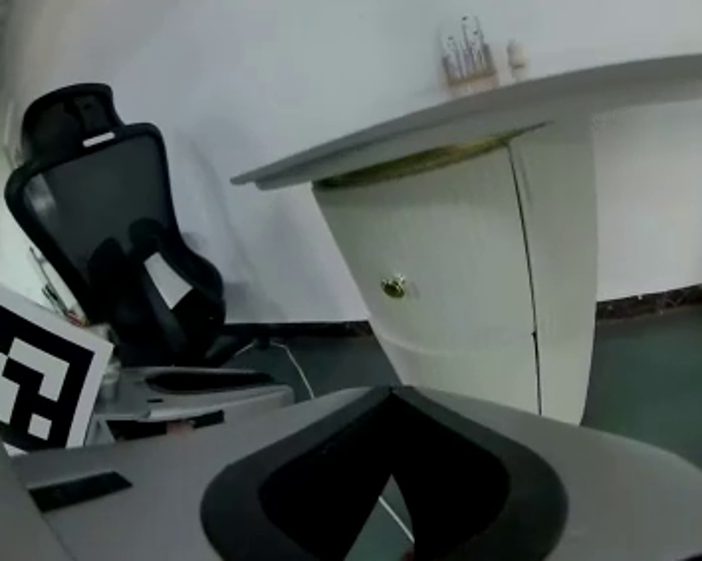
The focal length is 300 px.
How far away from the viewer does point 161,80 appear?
2.645 feet

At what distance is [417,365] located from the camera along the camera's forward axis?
39.3 centimetres

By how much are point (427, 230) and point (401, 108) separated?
0.482 m

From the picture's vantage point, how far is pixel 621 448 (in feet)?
0.173

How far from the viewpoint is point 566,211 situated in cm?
24.1

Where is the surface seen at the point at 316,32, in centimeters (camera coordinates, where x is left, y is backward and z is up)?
(10.0, -55.4, 55.8)

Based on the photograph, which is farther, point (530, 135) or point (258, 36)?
point (258, 36)

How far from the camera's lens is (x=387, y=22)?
0.485 meters

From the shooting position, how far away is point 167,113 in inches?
34.55

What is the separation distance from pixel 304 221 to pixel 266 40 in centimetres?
51.5

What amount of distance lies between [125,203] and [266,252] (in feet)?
1.579

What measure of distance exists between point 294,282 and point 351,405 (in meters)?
1.039

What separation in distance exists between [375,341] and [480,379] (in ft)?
2.465

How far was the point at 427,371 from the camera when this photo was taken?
387mm

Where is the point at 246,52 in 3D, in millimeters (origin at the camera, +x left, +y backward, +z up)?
(295, -647, 580)

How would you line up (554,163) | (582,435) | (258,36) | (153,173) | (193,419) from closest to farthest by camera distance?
(582,435) → (193,419) → (554,163) → (258,36) → (153,173)

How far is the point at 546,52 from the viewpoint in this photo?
0.393 metres

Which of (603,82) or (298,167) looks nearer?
(603,82)

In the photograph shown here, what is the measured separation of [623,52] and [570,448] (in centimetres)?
69.5

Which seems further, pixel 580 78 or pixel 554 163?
pixel 554 163

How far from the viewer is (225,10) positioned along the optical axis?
0.594 meters

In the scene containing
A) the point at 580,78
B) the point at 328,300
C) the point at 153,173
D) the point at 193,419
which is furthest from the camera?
the point at 328,300

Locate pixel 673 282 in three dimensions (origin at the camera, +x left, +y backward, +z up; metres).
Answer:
(-0.834, -0.523, -0.037)
